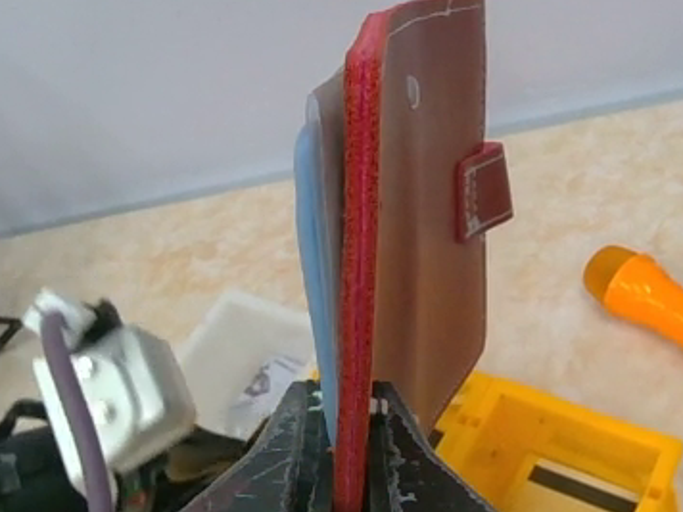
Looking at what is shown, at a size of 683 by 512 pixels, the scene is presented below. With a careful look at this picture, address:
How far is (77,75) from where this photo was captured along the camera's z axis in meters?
0.831

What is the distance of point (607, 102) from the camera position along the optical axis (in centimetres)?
76.1

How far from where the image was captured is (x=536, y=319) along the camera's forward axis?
62.4 centimetres

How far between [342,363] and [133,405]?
204mm

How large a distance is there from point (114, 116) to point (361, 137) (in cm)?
80.2

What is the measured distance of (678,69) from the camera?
0.736 meters

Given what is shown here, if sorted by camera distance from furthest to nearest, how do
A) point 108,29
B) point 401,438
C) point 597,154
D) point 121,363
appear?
point 108,29
point 597,154
point 121,363
point 401,438

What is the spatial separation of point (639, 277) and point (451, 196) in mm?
430

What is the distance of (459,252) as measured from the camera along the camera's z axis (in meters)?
0.180

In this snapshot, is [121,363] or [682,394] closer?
[121,363]

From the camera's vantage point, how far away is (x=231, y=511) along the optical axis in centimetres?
8.6

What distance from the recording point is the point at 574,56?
29.21 inches

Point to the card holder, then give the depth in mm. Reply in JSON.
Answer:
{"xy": [424, 231], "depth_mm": 159}

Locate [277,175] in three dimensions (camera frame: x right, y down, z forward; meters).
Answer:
(-0.066, -0.084, 0.879)

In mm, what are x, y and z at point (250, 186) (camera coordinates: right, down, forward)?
(-93, -71, 867)

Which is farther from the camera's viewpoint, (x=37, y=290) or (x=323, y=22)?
(x=37, y=290)

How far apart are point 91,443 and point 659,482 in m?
0.296

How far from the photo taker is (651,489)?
43.0cm
